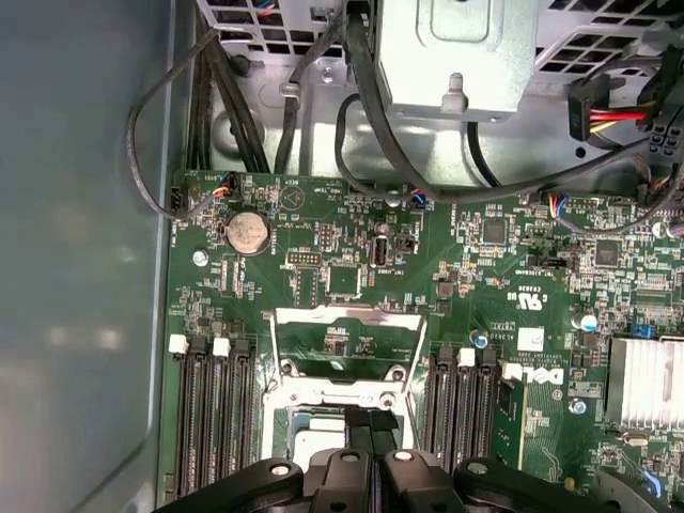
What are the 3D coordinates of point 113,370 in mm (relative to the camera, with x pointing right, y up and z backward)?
(-93, -44, -171)

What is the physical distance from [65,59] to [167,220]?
0.090 metres

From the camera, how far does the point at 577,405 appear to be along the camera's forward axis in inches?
8.32

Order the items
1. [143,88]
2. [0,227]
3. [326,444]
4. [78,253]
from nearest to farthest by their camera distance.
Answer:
[0,227], [78,253], [143,88], [326,444]

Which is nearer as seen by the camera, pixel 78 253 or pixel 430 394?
pixel 78 253

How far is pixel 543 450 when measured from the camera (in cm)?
21.4

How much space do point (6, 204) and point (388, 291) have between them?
154 mm

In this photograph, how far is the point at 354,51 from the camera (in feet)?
0.453

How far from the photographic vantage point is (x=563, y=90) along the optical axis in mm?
225

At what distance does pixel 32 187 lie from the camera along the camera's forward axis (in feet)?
0.394

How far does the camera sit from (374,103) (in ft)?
0.455

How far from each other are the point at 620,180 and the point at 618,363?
0.320ft

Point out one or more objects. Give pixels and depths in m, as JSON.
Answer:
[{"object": "cpu cover", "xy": [344, 314], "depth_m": 0.210}, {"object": "finned heatsink", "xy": [647, 378], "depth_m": 0.199}]

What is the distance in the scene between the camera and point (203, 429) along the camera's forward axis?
0.692 ft

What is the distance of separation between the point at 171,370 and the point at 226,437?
4.3 cm

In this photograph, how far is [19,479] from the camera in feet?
0.400

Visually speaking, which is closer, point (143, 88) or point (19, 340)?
point (19, 340)

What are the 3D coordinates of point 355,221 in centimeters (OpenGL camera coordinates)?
(0.7, 2.0, -21.1)
